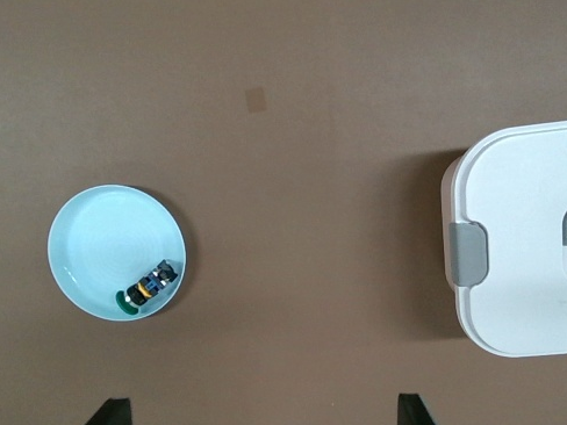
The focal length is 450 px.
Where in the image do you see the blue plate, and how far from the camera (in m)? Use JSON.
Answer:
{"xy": [95, 237], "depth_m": 0.612}

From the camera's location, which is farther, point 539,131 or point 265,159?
point 265,159

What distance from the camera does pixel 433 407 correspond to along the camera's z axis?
24.41 inches

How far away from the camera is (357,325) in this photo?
0.612m

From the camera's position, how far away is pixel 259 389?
63.0cm

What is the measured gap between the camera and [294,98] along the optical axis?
0.582 m

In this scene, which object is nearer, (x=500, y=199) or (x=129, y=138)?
(x=500, y=199)

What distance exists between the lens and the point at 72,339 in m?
0.636

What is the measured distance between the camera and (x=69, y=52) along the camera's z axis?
0.590m

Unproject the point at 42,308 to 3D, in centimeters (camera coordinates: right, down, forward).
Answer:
(-33.8, 13.5, 63.2)

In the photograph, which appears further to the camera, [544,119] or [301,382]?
[301,382]

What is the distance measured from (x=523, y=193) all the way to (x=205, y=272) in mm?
399

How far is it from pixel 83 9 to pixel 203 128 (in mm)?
209

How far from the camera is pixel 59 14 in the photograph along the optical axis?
0.586 m

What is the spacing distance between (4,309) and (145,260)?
0.221m

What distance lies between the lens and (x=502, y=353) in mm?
451

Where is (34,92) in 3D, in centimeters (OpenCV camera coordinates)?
(-32.3, -15.6, 59.8)

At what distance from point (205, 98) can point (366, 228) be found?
0.883 ft
